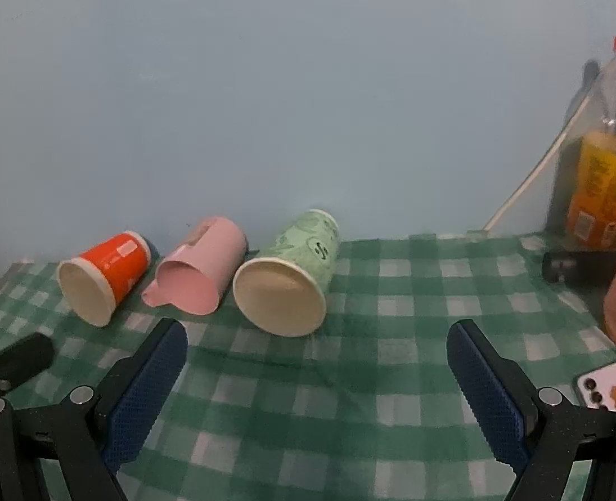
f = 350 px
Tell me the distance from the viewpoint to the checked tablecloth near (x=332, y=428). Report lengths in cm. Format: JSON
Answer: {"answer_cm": 24.3}
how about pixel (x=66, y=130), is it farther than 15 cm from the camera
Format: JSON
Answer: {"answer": true}
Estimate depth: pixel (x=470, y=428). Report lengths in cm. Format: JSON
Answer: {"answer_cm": 22.0}
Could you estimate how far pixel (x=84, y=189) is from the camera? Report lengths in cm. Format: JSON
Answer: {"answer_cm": 40.4}
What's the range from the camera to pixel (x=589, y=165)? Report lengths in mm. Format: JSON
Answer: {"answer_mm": 283}
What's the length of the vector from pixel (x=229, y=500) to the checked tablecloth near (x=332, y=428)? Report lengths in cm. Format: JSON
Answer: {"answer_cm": 9.7}
